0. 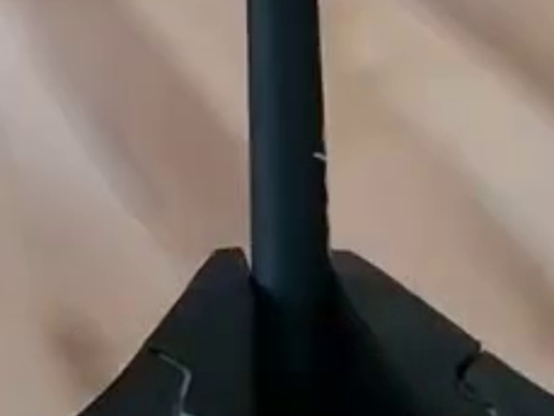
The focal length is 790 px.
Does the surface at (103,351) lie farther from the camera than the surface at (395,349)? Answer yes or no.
Yes.

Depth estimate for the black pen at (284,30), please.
Roughly 3.7 in.

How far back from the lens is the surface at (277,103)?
Roughly 3.6 in.

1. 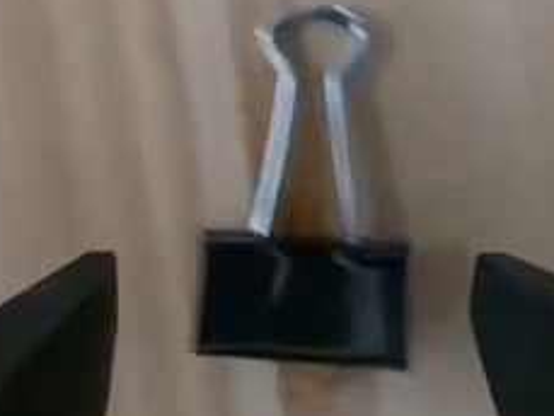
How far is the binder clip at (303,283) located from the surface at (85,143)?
Approximately 1.7 in.

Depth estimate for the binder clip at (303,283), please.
That's 5.2 in.

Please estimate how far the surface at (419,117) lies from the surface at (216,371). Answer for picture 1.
~2.2 in

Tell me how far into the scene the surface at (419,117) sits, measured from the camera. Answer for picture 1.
It's about 5.1 in away.

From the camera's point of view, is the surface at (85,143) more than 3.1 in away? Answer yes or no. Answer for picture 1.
Yes.

